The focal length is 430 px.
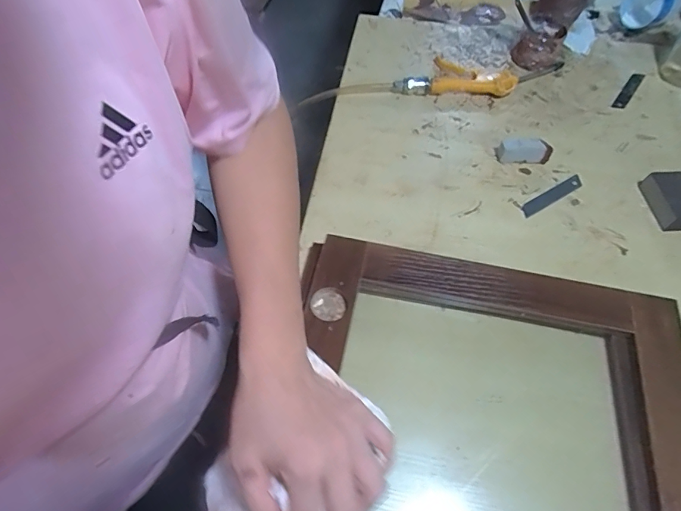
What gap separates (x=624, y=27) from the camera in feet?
2.578

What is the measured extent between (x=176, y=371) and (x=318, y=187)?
0.273m

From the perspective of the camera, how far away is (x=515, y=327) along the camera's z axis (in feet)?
1.425

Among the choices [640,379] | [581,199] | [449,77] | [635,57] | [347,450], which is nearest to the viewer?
[347,450]

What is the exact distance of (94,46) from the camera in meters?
0.204

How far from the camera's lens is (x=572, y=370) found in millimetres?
411

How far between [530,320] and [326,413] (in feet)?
0.791

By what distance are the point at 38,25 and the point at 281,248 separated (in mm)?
201

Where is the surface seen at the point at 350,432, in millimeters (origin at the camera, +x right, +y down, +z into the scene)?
(7, 120, 295)

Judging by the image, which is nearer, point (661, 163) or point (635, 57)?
point (661, 163)

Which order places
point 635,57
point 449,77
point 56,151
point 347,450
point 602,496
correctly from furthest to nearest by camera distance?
1. point 635,57
2. point 449,77
3. point 602,496
4. point 347,450
5. point 56,151

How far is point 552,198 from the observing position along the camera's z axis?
0.533 meters

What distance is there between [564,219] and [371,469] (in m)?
0.378

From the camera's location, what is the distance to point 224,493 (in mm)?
344

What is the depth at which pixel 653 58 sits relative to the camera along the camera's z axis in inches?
27.42

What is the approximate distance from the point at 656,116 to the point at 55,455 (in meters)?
0.784

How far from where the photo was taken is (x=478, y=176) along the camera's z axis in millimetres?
551

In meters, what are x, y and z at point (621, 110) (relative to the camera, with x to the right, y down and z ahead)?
(0.405, -0.209, 0.624)

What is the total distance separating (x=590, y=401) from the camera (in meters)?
0.391

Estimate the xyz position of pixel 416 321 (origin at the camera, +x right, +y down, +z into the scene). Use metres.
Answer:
(0.077, 0.067, 0.441)

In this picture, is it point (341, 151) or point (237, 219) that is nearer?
point (237, 219)

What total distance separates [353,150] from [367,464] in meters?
0.382

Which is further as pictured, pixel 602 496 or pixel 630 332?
pixel 630 332
